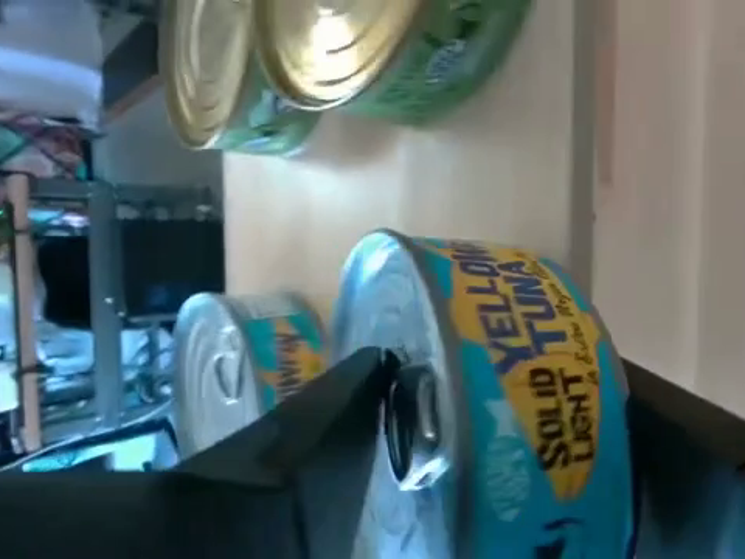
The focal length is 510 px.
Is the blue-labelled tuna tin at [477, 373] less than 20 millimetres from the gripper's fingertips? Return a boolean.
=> False
